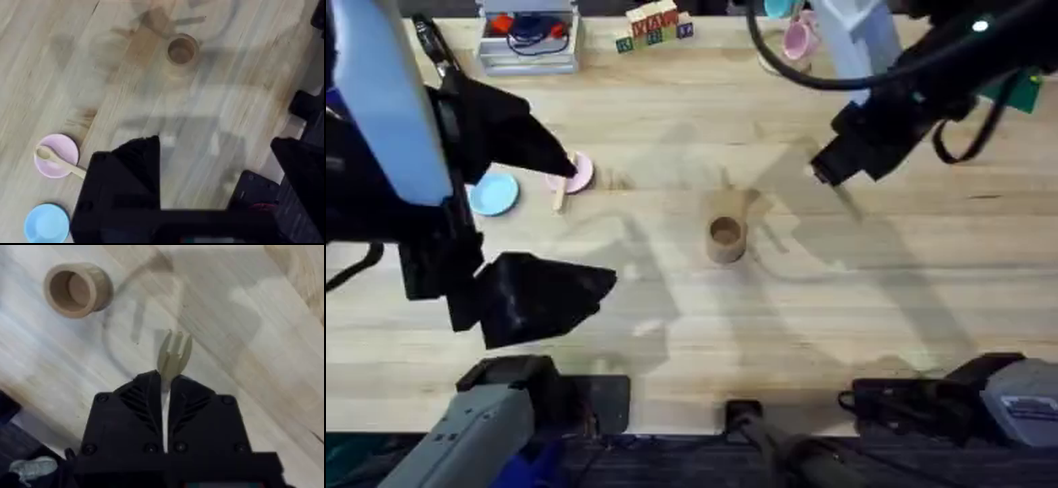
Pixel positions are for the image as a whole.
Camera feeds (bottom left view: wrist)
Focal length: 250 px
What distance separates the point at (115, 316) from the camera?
Approx. 330 mm
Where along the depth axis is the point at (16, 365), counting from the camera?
Approx. 367 mm
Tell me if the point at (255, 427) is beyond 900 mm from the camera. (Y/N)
N
